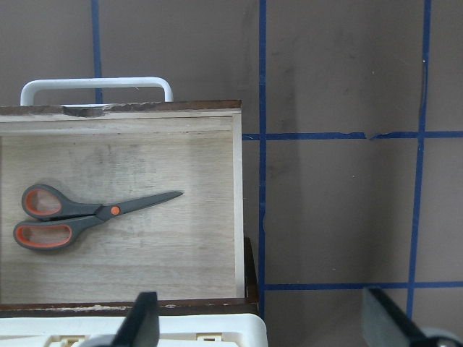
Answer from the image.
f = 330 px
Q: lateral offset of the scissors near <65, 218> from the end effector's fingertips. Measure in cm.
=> Laterally, the scissors near <65, 218> lies away from the gripper tips by 20.8cm to the left.
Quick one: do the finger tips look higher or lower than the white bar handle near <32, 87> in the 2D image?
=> In the 2D image, the finger tips appear lower than the white bar handle near <32, 87>.
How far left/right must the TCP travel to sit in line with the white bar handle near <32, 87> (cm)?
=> Seen from the wrist camera, the white bar handle near <32, 87> is offset from the fingertips by 23.4cm to the left.
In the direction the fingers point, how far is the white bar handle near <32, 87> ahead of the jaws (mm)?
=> The along-axis distance from the fingertips to the white bar handle near <32, 87> works out to 222mm.
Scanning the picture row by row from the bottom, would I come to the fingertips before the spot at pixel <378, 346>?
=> No.
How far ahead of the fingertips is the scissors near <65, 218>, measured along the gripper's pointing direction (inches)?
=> Along the gripper's pointing direction, the scissors near <65, 218> lies ahead of the fingertips by 9.1in.
